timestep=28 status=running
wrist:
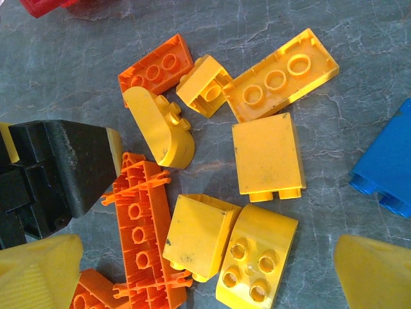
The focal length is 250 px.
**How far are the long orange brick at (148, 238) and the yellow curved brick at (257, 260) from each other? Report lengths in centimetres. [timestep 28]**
Roughly 7.3 centimetres

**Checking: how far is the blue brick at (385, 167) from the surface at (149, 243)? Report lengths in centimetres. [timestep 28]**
Roughly 14.0 centimetres

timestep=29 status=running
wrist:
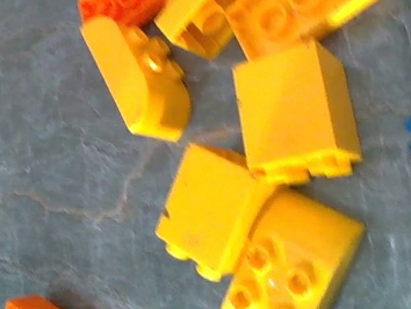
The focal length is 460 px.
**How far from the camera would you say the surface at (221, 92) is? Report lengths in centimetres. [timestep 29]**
Roughly 20.4 centimetres

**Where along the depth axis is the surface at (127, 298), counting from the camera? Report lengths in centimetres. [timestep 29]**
Roughly 22.3 centimetres

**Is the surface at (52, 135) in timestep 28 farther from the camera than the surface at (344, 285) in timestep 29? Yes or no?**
No

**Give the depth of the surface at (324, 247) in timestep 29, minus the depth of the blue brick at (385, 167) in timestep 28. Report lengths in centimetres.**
4.9 centimetres

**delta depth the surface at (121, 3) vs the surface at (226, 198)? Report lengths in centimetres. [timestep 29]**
Roughly 6.7 centimetres

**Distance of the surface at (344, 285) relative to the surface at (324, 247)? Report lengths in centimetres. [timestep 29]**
Roughly 2.2 centimetres

